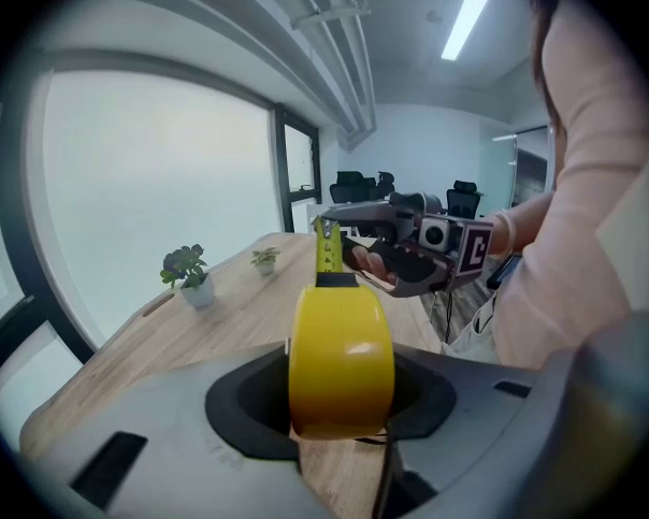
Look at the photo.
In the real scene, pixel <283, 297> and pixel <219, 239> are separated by 0.853 meters, point to point.
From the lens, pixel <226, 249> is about 1.027 meters away.
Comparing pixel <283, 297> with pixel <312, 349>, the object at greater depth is pixel <283, 297>.
